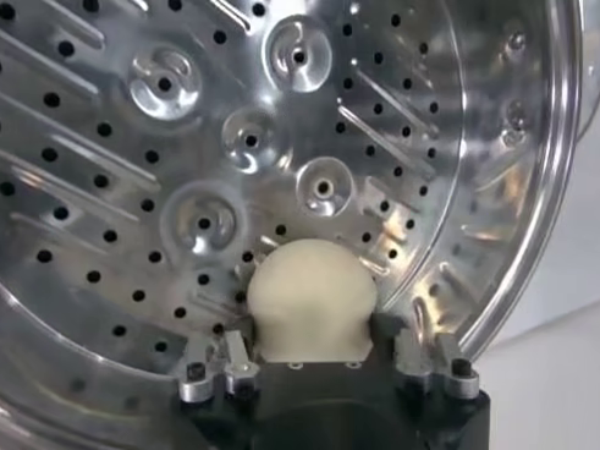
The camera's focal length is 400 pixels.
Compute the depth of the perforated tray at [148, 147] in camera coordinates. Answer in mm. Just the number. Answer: 203
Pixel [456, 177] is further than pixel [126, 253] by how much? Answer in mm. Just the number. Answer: 51
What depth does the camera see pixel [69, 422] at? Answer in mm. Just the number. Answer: 156
